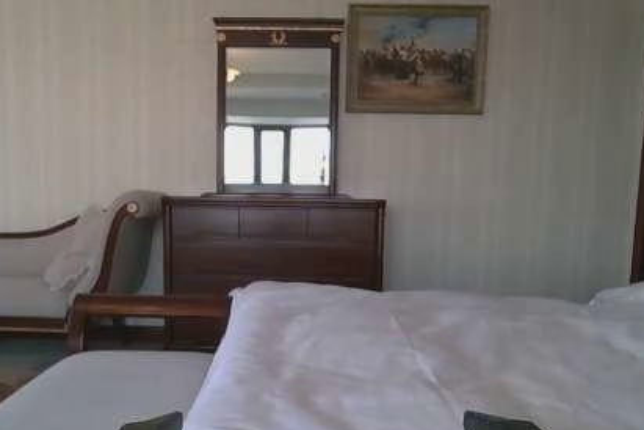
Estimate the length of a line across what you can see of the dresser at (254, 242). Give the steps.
True size ≈ 113.7 cm
Opposite edges: (165, 245), (383, 240)
Size in pixels = √((383 - 165)² + (245 - 240)²) = 218 px
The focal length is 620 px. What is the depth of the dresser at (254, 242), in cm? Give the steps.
Depth = focal length · true size / size in pixels = 620 · 113.7 / 218 = 323.4 cm
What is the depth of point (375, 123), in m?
3.619
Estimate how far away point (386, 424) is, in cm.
68.2
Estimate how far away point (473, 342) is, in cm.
107.1
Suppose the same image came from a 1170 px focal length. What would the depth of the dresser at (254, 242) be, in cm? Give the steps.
Depth = focal length · true size / size in pixels = 1170 · 113.7 / 218 = 610.2 cm
